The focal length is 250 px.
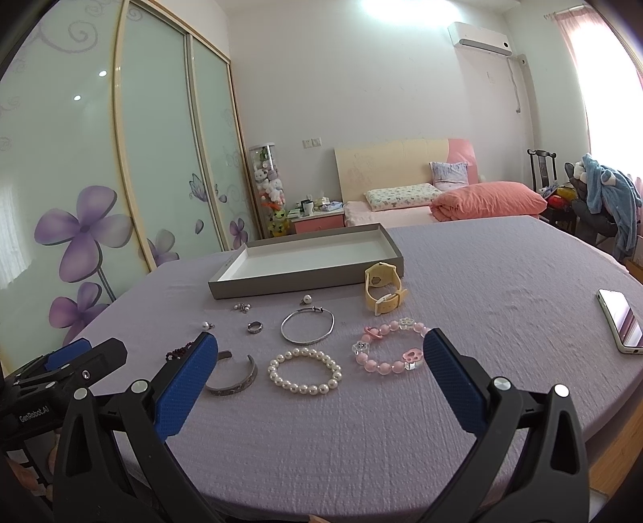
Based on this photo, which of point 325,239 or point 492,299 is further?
point 325,239

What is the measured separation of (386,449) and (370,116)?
2522mm

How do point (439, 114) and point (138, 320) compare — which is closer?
point (138, 320)

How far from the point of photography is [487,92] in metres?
1.824

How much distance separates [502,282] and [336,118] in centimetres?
229.5

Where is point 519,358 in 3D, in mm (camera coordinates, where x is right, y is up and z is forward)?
(201, -98, 175)

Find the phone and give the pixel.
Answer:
[621,322]

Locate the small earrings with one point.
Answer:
[242, 307]

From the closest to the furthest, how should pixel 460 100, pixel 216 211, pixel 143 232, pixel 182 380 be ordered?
pixel 182 380 → pixel 143 232 → pixel 216 211 → pixel 460 100

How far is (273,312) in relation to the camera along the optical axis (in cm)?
34.7

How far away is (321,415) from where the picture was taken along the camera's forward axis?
183 mm

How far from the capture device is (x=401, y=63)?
182.4cm

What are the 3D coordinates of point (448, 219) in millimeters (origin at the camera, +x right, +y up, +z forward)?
(812, 265, 1413)

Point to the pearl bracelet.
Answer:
(306,372)

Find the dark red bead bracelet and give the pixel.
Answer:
[179,353]

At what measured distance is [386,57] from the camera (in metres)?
1.810

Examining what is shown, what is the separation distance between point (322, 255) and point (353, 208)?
168.1cm

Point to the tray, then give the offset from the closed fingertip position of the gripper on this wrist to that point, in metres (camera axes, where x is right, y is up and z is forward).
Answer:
[281,280], offset (-0.061, 0.007, 0.252)

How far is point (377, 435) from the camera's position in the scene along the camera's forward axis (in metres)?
0.155

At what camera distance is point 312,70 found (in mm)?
1915

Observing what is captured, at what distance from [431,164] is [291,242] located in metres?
2.090

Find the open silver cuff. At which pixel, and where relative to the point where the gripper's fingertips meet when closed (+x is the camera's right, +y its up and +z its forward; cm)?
(235,378), offset (-9.2, -8.9, 10.5)

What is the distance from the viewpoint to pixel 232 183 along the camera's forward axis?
193.5 cm
